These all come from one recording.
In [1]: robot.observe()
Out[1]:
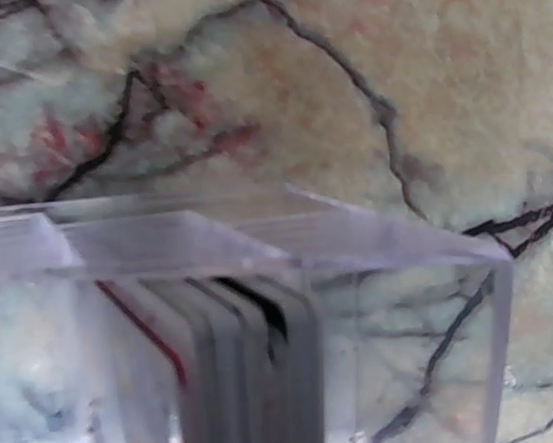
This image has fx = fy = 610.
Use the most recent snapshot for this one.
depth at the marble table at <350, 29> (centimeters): 14.2
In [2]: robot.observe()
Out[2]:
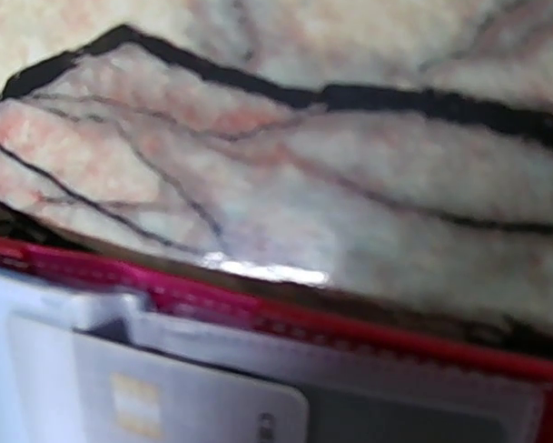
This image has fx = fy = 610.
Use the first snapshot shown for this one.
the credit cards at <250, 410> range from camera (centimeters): 8.6
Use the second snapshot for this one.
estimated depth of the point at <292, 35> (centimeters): 7.2
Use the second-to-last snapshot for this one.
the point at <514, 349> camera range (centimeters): 16.7
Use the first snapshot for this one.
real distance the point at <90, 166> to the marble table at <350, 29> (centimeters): 7.0
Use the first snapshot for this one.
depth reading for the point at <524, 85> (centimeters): 15.1
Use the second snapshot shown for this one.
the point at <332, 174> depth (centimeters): 7.6
